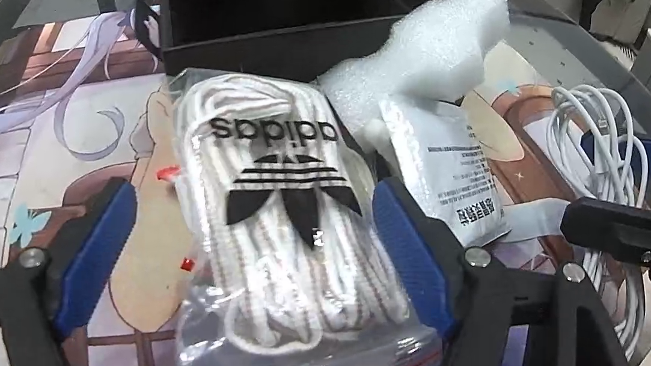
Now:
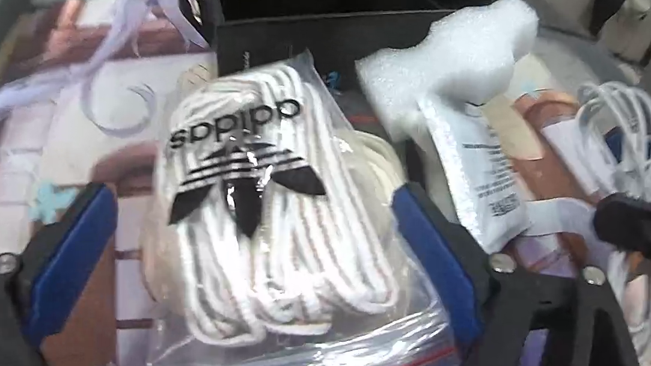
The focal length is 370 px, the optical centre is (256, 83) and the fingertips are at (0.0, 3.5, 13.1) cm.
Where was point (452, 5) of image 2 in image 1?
[416, 4]
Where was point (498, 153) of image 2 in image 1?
[474, 155]
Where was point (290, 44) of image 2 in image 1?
[242, 63]
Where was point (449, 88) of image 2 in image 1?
[414, 87]
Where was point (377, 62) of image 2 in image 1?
[338, 74]
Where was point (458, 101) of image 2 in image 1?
[428, 100]
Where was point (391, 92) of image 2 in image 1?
[352, 103]
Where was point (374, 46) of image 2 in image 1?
[336, 58]
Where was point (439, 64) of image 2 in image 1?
[402, 64]
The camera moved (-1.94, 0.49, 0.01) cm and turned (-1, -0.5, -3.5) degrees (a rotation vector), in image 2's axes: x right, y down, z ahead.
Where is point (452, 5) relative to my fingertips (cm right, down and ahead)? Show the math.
Same point in image 1: (416, 4)
Lens distortion: too large to triangulate
Depth by eye: about 23.2 cm
Right of the camera: about 13.9 cm
Down from the camera: about -5.5 cm
From the fingertips = (right, down, depth) - fingertips = (13.9, -5.5, 23.2) - (0.0, 3.5, 13.1) = (13.9, -9.0, 10.1) cm
Between the fingers? no
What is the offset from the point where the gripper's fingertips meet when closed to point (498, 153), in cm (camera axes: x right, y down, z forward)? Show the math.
Same point in image 1: (474, 155)
Lens distortion: too large to triangulate
Depth by eye: about 13.9 cm
Right of the camera: about 10.9 cm
Down from the camera: about 3.2 cm
From the fingertips = (right, down, depth) - fingertips = (10.9, 3.2, 13.9) - (0.0, 3.5, 13.1) = (10.9, -0.3, 0.8) cm
Between the fingers? no
